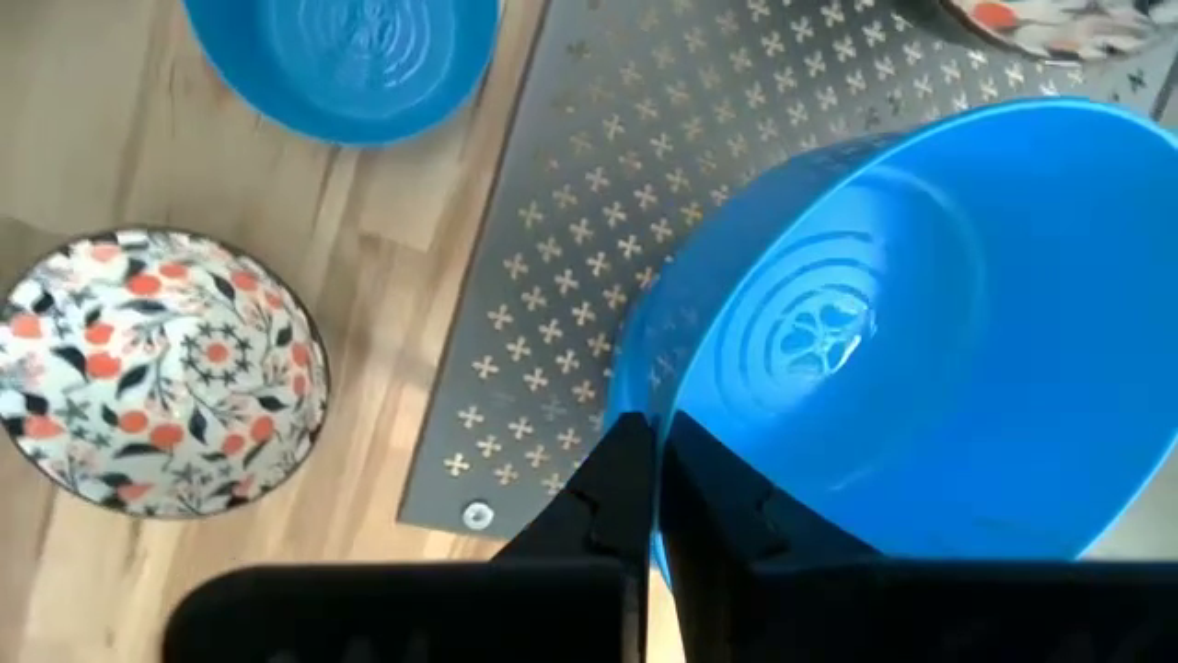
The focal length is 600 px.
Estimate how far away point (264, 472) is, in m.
0.26
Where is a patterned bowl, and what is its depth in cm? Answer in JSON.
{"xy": [166, 383], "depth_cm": 27.4}
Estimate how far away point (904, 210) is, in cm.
14.1
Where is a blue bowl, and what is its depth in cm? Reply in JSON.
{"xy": [358, 70], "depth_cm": 28.1}
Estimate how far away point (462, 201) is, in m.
0.30
